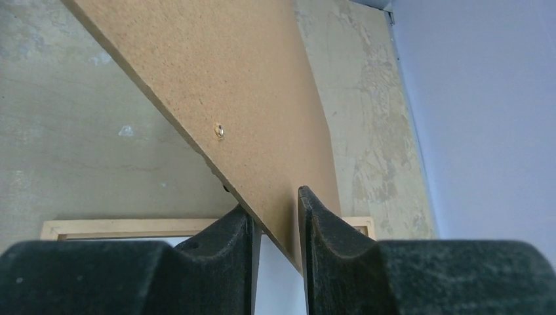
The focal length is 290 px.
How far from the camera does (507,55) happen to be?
463mm

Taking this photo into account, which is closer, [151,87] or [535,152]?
[151,87]

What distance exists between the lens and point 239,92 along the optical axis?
0.118 meters

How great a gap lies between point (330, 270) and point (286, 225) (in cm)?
7.6

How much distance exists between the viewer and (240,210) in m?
0.107

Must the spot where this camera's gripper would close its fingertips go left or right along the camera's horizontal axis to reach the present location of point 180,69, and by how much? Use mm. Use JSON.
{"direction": "left", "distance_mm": 28}

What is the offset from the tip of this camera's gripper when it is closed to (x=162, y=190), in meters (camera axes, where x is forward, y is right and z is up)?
(0.217, -0.155, -0.021)

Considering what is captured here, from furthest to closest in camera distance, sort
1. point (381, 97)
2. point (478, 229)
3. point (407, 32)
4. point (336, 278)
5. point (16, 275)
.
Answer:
point (407, 32) → point (381, 97) → point (478, 229) → point (336, 278) → point (16, 275)

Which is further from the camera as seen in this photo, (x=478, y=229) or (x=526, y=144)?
(x=478, y=229)

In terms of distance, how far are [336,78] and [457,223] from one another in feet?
1.168

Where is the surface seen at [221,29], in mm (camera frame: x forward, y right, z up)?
(117, -25, 55)

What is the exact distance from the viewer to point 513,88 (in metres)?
0.452

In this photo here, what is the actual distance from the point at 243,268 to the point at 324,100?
18.28 inches

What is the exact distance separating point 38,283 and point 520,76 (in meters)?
0.597

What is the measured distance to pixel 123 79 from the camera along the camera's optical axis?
0.386 meters

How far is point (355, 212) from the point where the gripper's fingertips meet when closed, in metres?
0.356

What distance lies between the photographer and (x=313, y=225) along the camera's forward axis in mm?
95

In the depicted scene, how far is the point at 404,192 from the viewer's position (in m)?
0.534

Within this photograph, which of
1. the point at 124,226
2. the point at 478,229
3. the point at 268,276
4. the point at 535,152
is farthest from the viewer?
the point at 478,229

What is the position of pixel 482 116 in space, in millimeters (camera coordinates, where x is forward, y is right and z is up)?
(496, 350, 81)

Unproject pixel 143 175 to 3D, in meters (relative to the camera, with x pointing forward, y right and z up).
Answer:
(0.363, -0.179, -0.017)

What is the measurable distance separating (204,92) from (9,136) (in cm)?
36.3

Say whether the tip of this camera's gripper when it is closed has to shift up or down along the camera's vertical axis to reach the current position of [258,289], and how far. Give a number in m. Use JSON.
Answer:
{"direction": "down", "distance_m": 0.155}

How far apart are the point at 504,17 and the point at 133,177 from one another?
62.4cm

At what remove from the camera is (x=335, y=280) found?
56 mm

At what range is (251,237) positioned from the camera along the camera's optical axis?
0.343 ft

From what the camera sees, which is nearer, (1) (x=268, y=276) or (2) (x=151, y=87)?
(2) (x=151, y=87)
